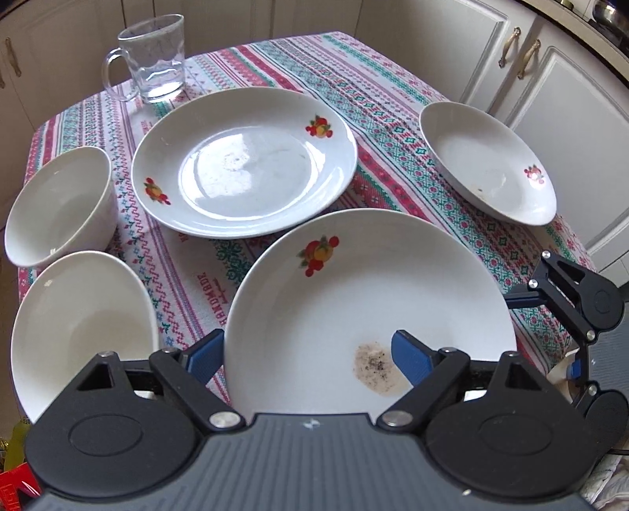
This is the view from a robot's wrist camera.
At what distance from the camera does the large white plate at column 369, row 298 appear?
7.3 in.
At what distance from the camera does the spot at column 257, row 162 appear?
9.5 in.
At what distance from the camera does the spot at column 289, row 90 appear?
9.7 in.
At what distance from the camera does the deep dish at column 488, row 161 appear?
11.1 in.
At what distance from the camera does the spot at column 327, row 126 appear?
9.5 in.
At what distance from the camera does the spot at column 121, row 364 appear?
3.1 in.
